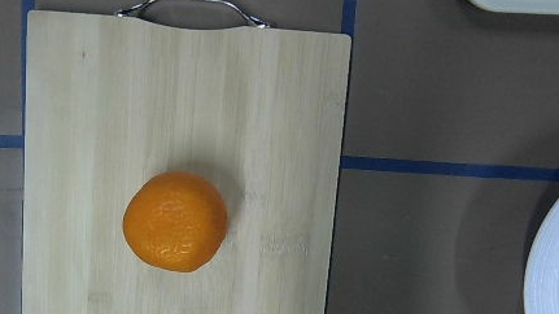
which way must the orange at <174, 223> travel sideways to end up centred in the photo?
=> right
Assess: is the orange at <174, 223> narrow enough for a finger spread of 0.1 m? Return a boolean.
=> true
